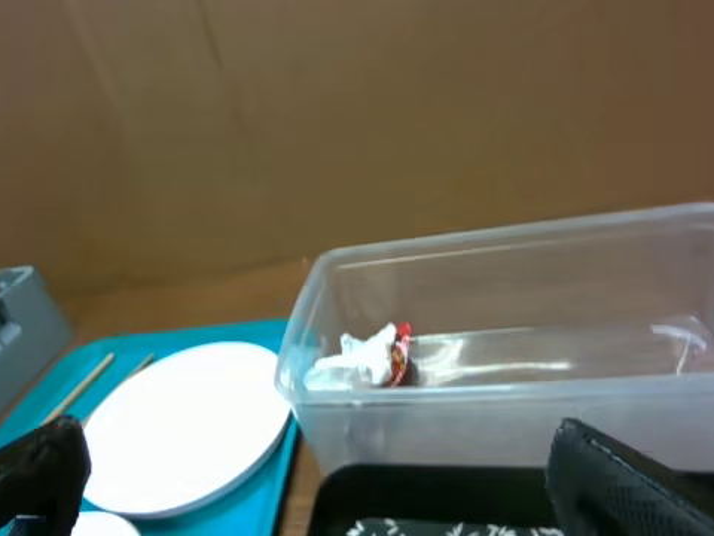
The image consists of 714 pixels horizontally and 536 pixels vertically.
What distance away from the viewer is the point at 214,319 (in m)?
0.569

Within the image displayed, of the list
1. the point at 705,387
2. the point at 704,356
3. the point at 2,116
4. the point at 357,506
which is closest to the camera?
the point at 705,387

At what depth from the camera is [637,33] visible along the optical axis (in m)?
0.507

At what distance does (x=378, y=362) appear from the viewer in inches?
15.39

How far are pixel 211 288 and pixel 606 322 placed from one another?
461 millimetres

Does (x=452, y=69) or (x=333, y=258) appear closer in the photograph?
(x=333, y=258)

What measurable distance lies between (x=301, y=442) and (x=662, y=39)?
0.524 m

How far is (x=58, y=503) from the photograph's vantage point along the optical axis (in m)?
0.082

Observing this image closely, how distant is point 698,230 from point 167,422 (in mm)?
449

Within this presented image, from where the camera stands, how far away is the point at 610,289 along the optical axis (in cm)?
40.7

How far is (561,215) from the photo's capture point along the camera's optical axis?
606 millimetres

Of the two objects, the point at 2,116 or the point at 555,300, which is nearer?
the point at 555,300

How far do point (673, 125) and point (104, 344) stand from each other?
67.6 cm

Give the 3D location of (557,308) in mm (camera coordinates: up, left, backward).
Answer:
(-34, -167, -422)

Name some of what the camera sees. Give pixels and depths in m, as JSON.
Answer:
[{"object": "red-and-white wrapper", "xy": [375, 355], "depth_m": 0.398}]

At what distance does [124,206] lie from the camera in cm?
62.4

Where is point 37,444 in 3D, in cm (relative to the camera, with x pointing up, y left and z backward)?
(-2.9, 5.3, -7.6)

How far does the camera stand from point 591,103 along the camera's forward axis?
1.777 feet
